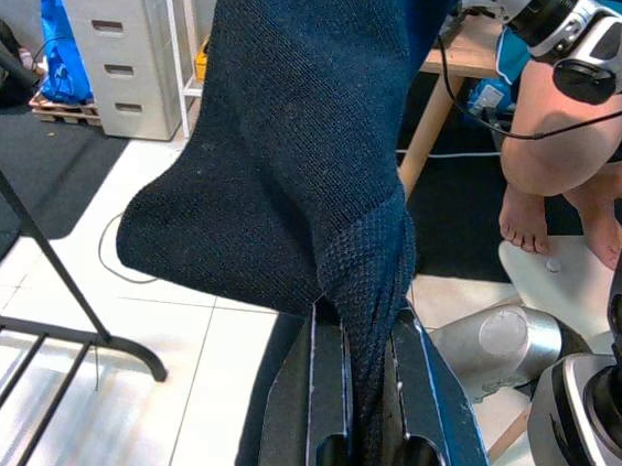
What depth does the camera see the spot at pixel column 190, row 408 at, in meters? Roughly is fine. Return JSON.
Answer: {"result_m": 1.01}
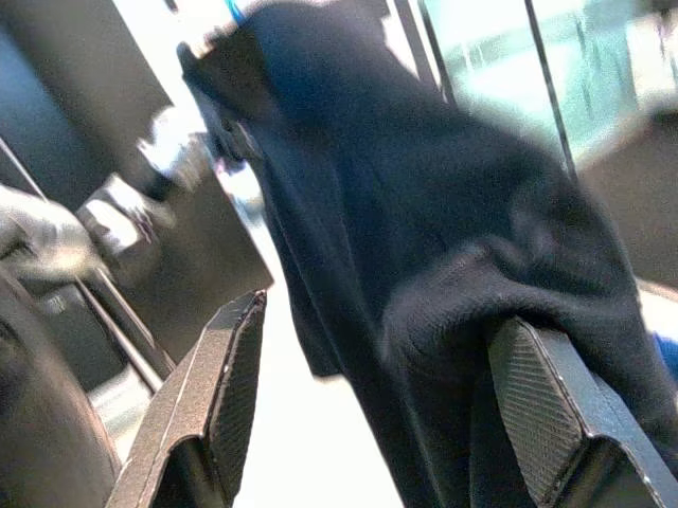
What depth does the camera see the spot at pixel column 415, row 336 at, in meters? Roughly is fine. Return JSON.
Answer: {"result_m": 0.10}
